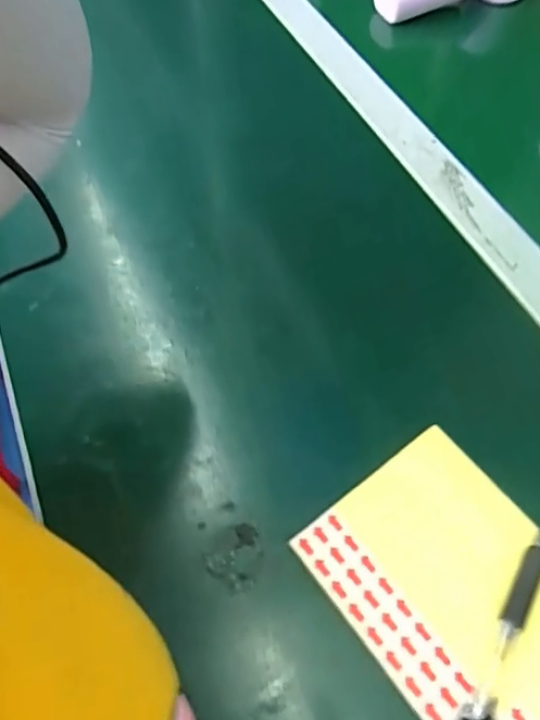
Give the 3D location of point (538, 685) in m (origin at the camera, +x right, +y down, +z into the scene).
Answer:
(0.115, 0.138, 0.266)

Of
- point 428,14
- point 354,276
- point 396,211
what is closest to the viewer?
point 428,14

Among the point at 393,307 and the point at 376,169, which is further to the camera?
the point at 393,307

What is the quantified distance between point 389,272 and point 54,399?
23.97 inches

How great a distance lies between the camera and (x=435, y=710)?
0.265 metres

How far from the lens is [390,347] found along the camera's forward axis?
96.3 cm

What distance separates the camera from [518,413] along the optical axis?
0.740 metres

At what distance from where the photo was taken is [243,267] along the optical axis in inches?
41.18

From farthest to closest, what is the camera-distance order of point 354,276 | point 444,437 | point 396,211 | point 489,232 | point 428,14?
point 354,276
point 396,211
point 428,14
point 489,232
point 444,437

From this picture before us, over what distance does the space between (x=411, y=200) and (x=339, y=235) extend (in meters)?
0.125

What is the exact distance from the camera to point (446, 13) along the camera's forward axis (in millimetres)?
574

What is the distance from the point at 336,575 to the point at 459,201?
0.889 ft

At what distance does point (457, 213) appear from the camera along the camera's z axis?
41.8 cm

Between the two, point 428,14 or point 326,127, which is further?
point 326,127

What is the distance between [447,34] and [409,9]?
0.318ft

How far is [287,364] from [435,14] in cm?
62.7

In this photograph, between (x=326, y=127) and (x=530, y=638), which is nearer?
(x=530, y=638)

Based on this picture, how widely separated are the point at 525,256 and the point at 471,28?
1.171 ft

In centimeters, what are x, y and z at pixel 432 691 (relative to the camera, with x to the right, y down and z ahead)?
(7.0, 13.9, 26.8)

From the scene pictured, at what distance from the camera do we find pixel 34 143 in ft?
0.755

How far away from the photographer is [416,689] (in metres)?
0.269

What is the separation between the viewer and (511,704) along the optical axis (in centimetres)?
26.3

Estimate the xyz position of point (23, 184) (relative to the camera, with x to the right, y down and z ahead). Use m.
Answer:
(-0.091, -0.065, 0.225)
